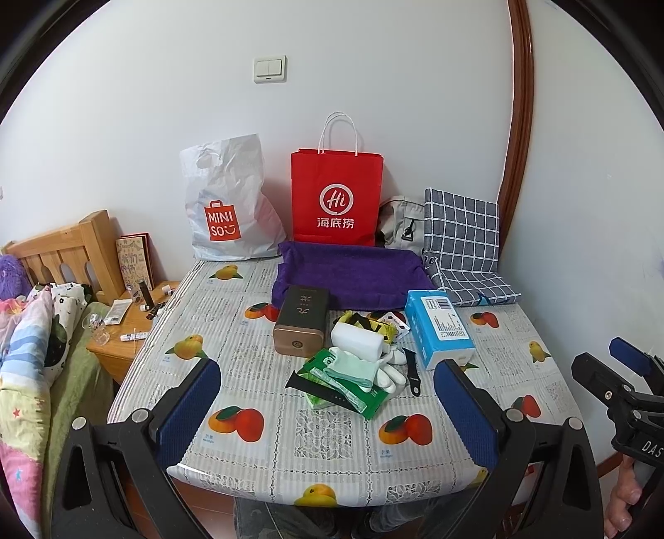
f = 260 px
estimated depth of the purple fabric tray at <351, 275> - 62.2 centimeters
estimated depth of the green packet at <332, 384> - 34.8 centimeters
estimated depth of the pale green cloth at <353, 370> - 35.3 centimeters
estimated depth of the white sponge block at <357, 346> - 39.1 centimeters
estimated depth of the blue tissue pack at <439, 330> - 40.8 centimeters
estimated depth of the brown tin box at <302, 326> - 39.8 centimeters
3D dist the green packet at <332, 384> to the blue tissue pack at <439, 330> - 20.6 centimeters
